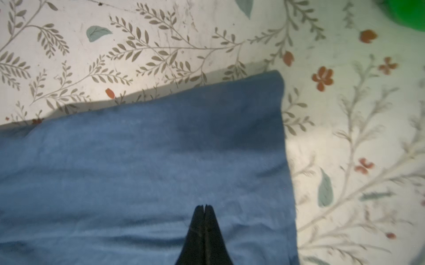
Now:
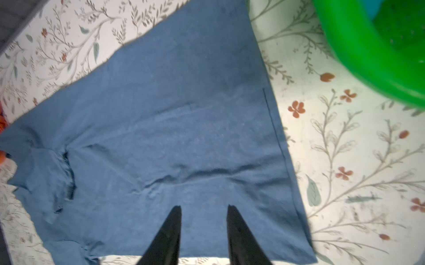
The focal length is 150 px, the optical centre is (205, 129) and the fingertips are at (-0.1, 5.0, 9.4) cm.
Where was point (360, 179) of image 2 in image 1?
[379, 173]
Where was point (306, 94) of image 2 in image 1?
[337, 58]
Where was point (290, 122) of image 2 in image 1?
[312, 97]
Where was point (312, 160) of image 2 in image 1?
[331, 150]
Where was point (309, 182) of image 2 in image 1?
[323, 177]
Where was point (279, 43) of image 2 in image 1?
out of view
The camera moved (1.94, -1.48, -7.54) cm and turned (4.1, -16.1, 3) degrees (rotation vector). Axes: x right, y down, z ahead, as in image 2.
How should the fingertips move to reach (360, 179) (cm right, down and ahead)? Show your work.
Same point in image 1: (379, 173)
Lens distortion: small
With the camera's turn undone = (379, 173) rotated by (-4.1, 16.1, -3) degrees = (547, 198)
Shift in x = 547 - 360 = 187 px
Pixels from centre = 547 - 205 = 342 px
Depth = (focal length · move right - pixels from centre · move ahead) / shift = (150 · 1.94 - 342 · (-7.54)) / 187 = (291 - (-2578.68)) / 187 = 2869.68 / 187 = 15.3 cm
Right of the camera ≈ 16.0 cm
Down from the camera ≈ 4.9 cm
Offset = (right, down, depth) - fingertips = (16.0, 4.9, 15.3) - (-0.1, 5.0, 9.4) = (16.1, -0.1, 5.9) cm
Between the fingers? no
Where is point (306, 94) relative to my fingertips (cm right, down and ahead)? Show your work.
Same point in image 1: (337, 58)
Lens distortion: small
With the camera's turn undone = (337, 58) rotated by (-4.1, 16.1, -3) degrees = (425, 37)
Shift in x = 425 - 306 = 119 px
Pixels from centre = 425 - 205 = 220 px
Depth = (focal length · move right - pixels from centre · move ahead) / shift = (150 · 1.94 - 220 · (-7.54)) / 119 = (291 - (-1658.8)) / 119 = 1949.8 / 119 = 16.4 cm
Right of the camera ≈ 11.1 cm
Down from the camera ≈ -3.6 cm
Offset = (right, down, depth) - fingertips = (11.1, -3.6, 16.4) - (-0.1, 5.0, 9.4) = (11.2, -8.6, 7.0) cm
Between the fingers? no
